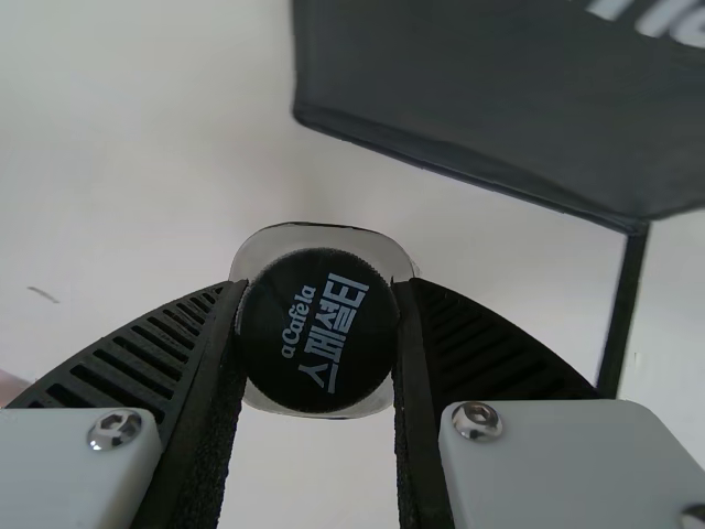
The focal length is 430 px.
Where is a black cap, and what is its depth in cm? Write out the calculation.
Pixel: (320, 314)
Edges: (317, 248), (317, 412)
Size in pixels = 412 - 248 = 164 px
Actual size: about 3.7 cm
Depth = focal length * actual size / size in pixels = 430 * 3.7 / 164 = 9.7 cm
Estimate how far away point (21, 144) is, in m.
0.31
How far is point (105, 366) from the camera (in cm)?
8.0
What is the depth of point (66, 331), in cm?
29.2
